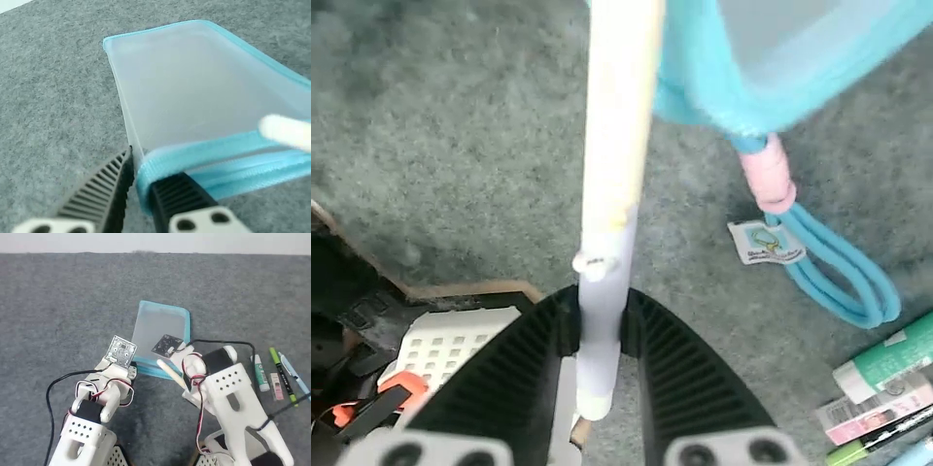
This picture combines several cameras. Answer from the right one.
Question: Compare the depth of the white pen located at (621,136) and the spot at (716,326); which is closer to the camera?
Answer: The white pen located at (621,136).

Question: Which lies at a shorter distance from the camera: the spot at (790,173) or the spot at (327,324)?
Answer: The spot at (790,173).

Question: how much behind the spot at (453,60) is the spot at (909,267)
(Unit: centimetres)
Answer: Around 3.8 cm.

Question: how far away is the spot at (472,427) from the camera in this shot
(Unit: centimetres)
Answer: Around 7.9 cm.

